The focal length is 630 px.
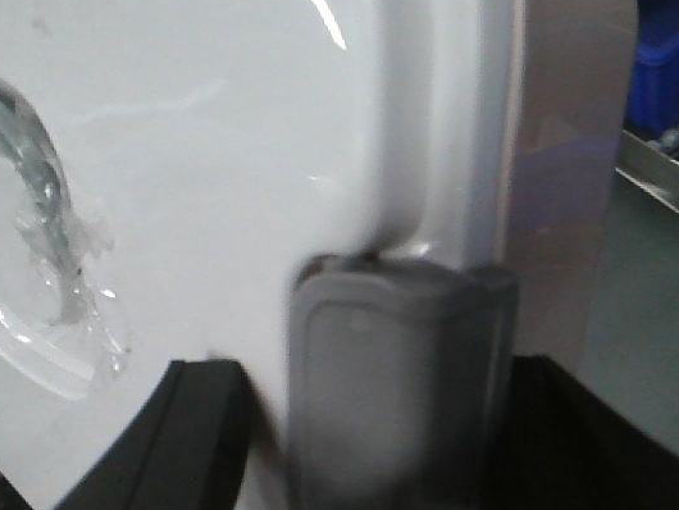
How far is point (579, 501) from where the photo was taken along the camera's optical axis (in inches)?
2.98

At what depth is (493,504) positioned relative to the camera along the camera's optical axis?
9.3 centimetres

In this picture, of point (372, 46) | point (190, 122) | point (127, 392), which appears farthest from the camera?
point (127, 392)

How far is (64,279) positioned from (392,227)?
0.098 meters

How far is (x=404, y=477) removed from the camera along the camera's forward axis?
0.090 m

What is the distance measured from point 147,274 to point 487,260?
70 mm

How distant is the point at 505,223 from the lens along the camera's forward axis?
87 mm

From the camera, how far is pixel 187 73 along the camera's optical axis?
9.3cm

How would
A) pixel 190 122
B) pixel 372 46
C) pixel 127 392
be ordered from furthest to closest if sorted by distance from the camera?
pixel 127 392 > pixel 190 122 > pixel 372 46

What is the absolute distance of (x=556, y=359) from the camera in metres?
0.112

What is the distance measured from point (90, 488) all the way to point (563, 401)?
62mm

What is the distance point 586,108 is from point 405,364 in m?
0.042

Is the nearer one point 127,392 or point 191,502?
point 191,502

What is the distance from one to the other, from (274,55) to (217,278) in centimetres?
4.2

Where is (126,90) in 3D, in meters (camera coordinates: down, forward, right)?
(-0.027, 0.104, -0.035)

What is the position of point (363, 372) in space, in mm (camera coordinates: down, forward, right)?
(16, 85, 3)

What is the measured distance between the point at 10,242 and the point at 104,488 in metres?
0.104

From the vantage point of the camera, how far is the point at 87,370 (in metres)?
0.168

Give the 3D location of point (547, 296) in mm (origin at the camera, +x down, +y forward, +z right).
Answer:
(7, 103, 34)

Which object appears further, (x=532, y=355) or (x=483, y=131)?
(x=532, y=355)

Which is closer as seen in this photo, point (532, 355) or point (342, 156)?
point (342, 156)

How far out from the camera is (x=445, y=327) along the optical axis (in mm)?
78

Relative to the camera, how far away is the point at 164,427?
0.289 ft
